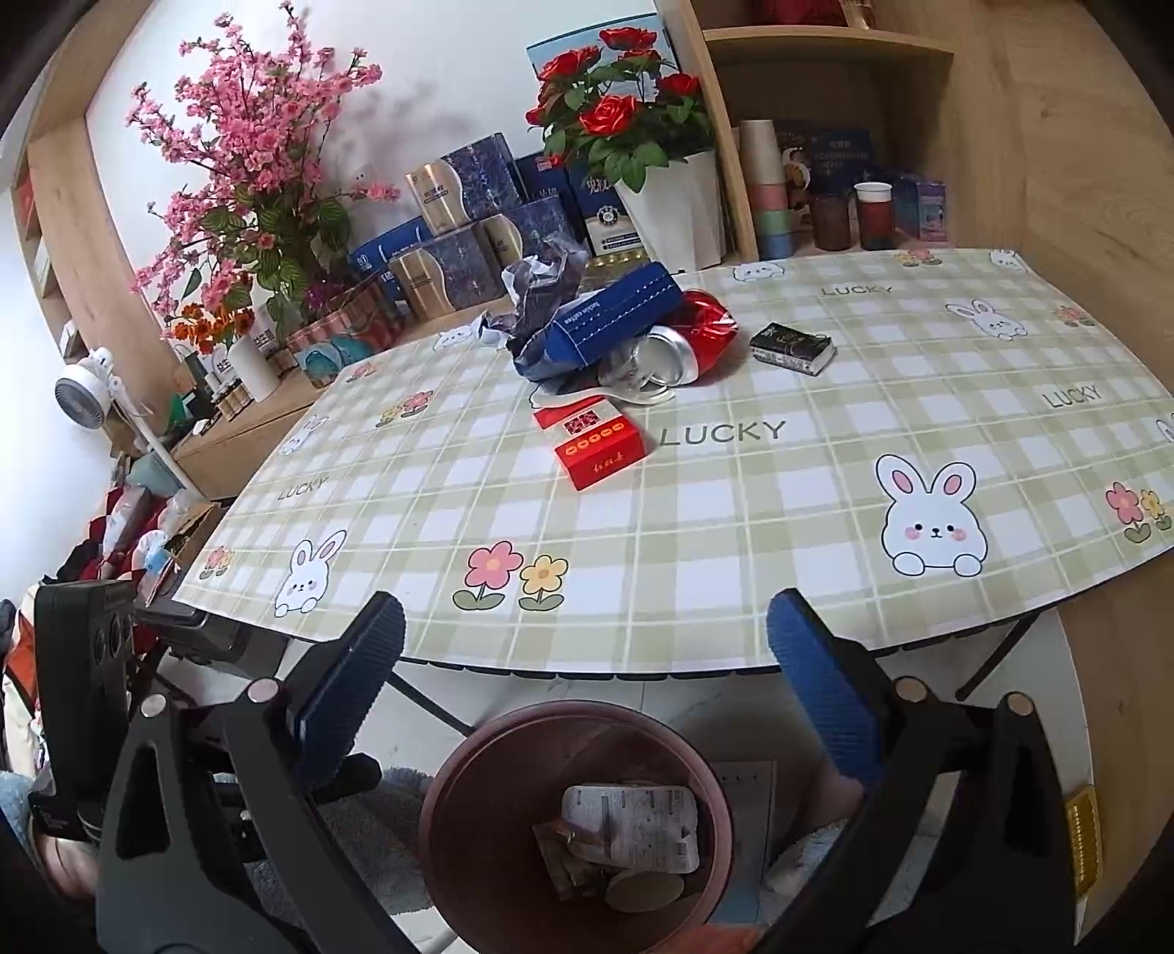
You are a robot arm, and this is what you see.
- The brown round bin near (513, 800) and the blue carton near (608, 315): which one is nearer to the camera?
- The blue carton is closer to the camera.
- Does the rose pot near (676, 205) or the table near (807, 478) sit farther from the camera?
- The rose pot, I'd say.
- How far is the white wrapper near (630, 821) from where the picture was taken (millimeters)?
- I'd say 382 millimeters.
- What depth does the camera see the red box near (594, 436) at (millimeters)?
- It's roughly 319 millimeters from the lens.
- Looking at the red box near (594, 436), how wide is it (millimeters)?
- Around 56 millimeters across.
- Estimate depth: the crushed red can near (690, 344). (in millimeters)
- It's 340 millimeters away.
